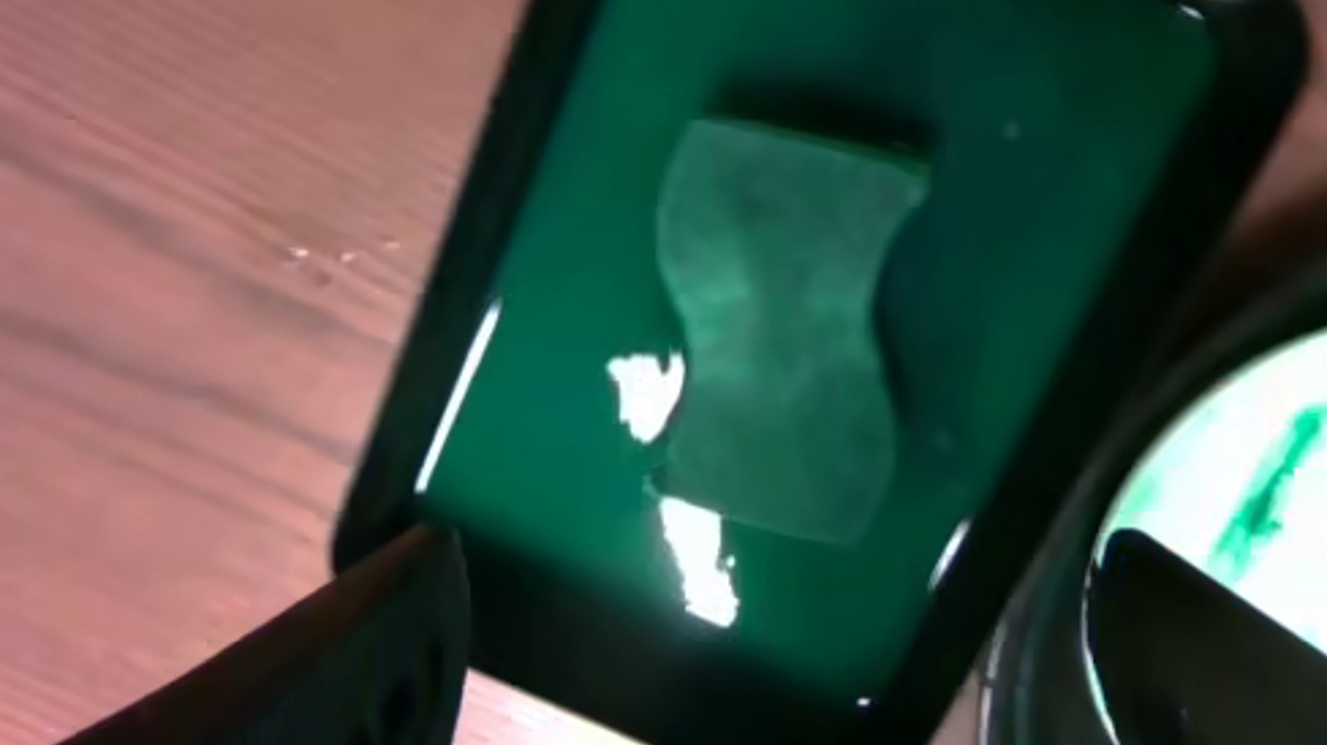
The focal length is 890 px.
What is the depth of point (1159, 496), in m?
0.278
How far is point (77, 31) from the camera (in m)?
0.276
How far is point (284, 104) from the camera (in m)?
0.276
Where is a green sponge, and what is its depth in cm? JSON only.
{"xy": [787, 205], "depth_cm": 24.3}
